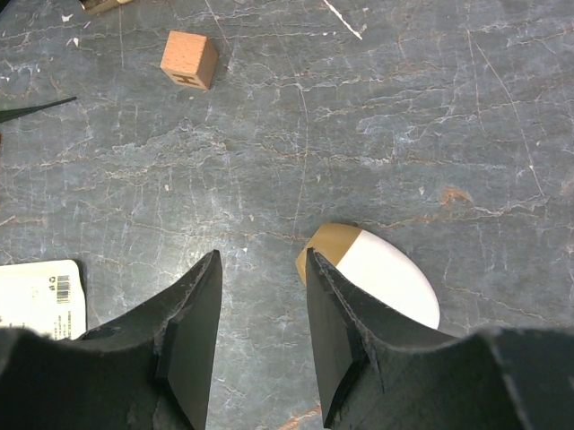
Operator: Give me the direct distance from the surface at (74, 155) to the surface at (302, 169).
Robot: around 19.2 cm
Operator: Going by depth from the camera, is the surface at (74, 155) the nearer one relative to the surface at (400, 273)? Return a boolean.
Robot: false
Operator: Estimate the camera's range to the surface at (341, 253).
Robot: around 25.6 cm
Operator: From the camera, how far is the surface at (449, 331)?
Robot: around 26.6 cm
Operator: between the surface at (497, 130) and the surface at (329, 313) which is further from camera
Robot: the surface at (497, 130)
